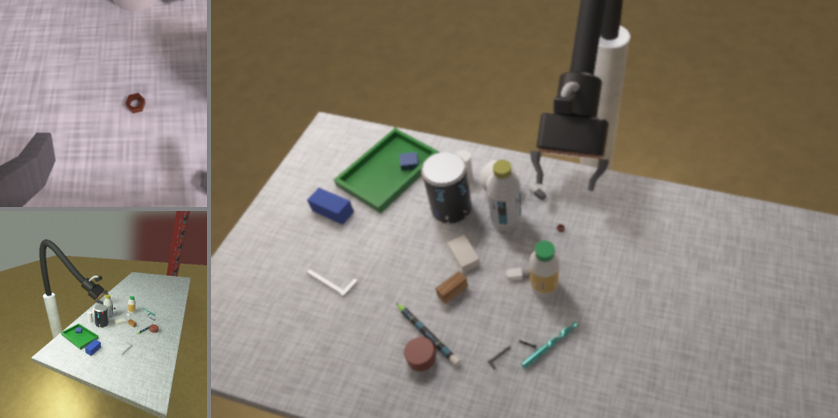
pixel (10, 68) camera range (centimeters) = 24.7
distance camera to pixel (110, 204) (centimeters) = 18.1
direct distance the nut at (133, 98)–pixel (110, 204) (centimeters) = 7.7
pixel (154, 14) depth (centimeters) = 24.3
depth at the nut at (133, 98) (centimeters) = 20.7
